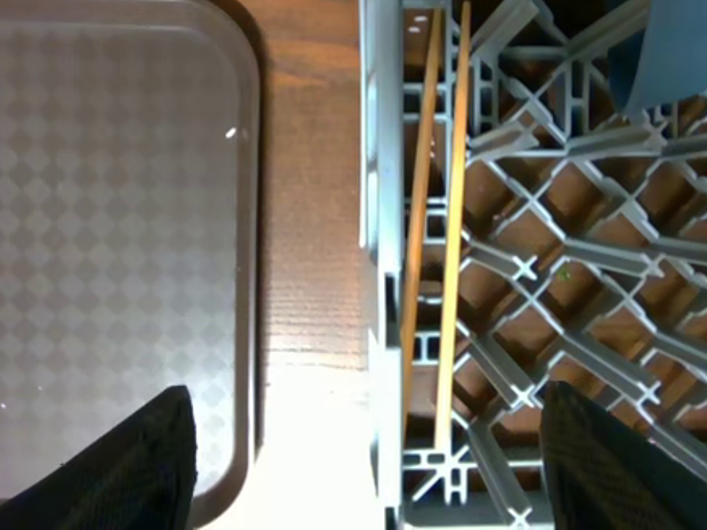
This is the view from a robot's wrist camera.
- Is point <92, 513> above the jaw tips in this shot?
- No.
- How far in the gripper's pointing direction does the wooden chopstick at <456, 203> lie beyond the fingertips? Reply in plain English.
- To be level with the wooden chopstick at <456, 203>, the gripper must still advance 0.187 metres.
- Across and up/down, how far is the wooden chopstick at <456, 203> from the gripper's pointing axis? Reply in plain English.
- Aligning the claw with the wooden chopstick at <456, 203> in gripper coordinates takes 0.044 metres right and 0.028 metres down.
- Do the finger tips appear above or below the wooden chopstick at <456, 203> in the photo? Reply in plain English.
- The finger tips appear below the wooden chopstick at <456, 203> in the photo.
